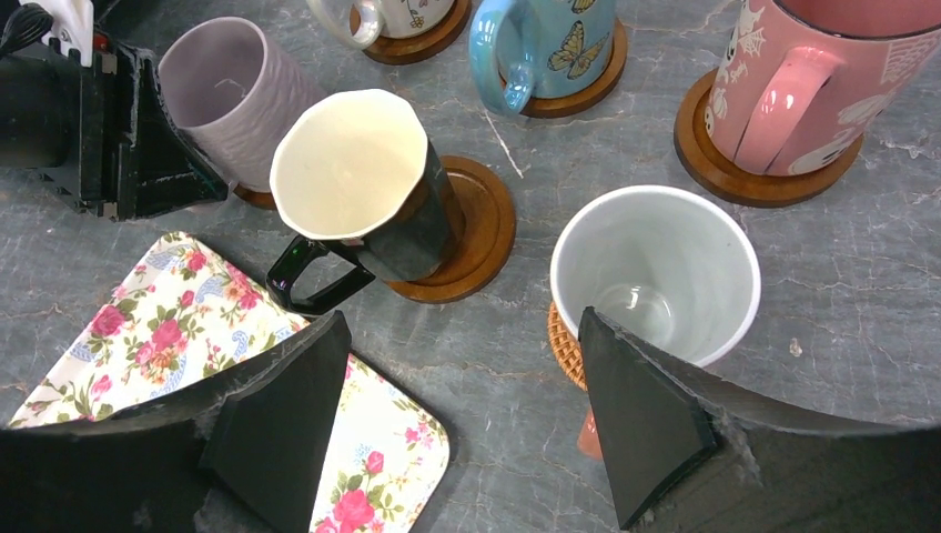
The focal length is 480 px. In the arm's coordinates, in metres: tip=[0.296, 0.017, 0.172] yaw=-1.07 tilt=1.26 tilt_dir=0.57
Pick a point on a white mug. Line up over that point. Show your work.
White mug: at (656, 268)
Where the gripper would land: (518, 387)
Gap right in the picture ≈ 0.084 m
Gap up in the picture ≈ 0.058 m
Picture right, in the arm's axes = (cos(yaw), sin(yaw)) = (cos(-1.07), sin(-1.07)) = (0.480, -0.877)
Picture up, in the arm's axes = (-sin(yaw), cos(yaw)) = (0.877, 0.480)
Move = gap right × picture right + gap up × picture up = 0.084 × (0.480, -0.877) + 0.058 × (0.877, 0.480) = (0.091, -0.046) m
New position = tip + move = (0.296, 0.017) + (0.091, -0.046) = (0.387, -0.029) m
Length of the move = √(0.091² + (-0.046)²) = 0.102 m
Already lined up (within 0.02 m)? 0.102 ≥ 0.02, so no
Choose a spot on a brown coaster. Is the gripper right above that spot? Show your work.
Brown coaster: at (253, 199)
Where the gripper would land: (518, 387)
Gap right in the picture ≈ -0.206 m
Gap up in the picture ≈ 0.152 m
Picture right, in the arm's axes = (cos(yaw), sin(yaw)) = (cos(-1.07), sin(-1.07)) = (0.480, -0.877)
Picture up, in the arm's axes = (-sin(yaw), cos(yaw)) = (0.877, 0.480)
Move = gap right × picture right + gap up × picture up = -0.206 × (0.480, -0.877) + 0.152 × (0.877, 0.480) = (0.034, 0.254) m
New position = tip + move = (0.296, 0.017) + (0.034, 0.254) = (0.330, 0.271) m
Length of the move = √(0.034² + 0.254²) = 0.256 m
Lined up (within 0.02 m)? 0.256 ≥ 0.02, so no
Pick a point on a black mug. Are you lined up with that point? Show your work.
Black mug: at (356, 183)
Where the gripper would land: (518, 387)
Gap right in the picture ≈ -0.064 m
Gap up in the picture ≈ 0.087 m
Picture right, in the arm's axes = (cos(yaw), sin(yaw)) = (cos(-1.07), sin(-1.07)) = (0.480, -0.877)
Picture up, in the arm's axes = (-sin(yaw), cos(yaw)) = (0.877, 0.480)
Move = gap right × picture right + gap up × picture up = -0.064 × (0.480, -0.877) + 0.087 × (0.877, 0.480) = (0.046, 0.098) m
New position = tip + move = (0.296, 0.017) + (0.046, 0.098) = (0.342, 0.115) m
Length of the move = √(0.046² + 0.098²) = 0.108 m
Lined up (within 0.02 m)? 0.108 ≥ 0.02, so no
